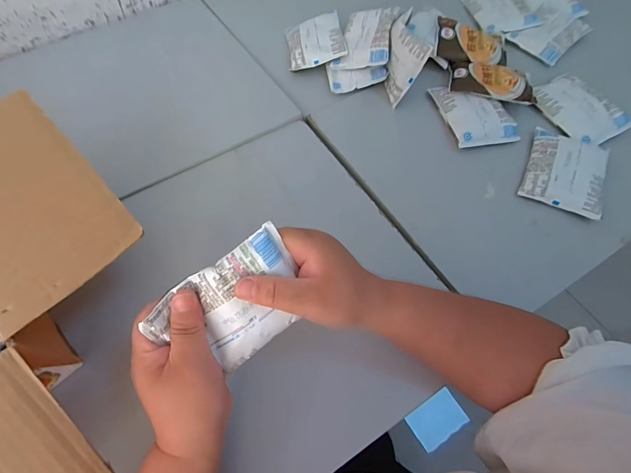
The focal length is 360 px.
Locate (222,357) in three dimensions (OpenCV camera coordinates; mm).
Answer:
(-76, 99, 291)

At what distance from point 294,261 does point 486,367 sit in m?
0.191

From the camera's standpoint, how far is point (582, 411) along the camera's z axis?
0.867 feet

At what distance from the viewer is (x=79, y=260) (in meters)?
0.309

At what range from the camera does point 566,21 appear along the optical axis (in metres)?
0.639

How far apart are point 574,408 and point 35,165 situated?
1.703 ft

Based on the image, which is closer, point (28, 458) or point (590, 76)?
point (28, 458)

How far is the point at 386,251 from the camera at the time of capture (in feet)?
1.500

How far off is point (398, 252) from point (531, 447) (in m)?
0.235

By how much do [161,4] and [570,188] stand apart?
77.3 centimetres

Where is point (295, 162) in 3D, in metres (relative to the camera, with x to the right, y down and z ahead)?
(-0.029, -0.104, 0.508)

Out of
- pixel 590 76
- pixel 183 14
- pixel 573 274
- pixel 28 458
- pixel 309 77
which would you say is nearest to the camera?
pixel 28 458

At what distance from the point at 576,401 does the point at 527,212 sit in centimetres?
26.9

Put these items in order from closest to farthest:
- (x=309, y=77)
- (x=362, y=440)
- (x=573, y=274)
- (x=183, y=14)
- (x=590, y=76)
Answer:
(x=362, y=440), (x=573, y=274), (x=309, y=77), (x=183, y=14), (x=590, y=76)

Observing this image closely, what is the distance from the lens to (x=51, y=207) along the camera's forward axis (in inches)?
13.22

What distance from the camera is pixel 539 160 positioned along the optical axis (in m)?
0.502

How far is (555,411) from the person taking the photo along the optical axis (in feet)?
0.905

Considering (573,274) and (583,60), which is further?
(583,60)

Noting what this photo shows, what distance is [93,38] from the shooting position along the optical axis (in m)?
0.654

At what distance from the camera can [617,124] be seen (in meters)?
0.536

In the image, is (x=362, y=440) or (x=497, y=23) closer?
(x=362, y=440)

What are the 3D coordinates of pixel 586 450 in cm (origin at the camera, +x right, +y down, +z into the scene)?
(18.1, 14.3, 24.4)

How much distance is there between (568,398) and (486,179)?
310 millimetres
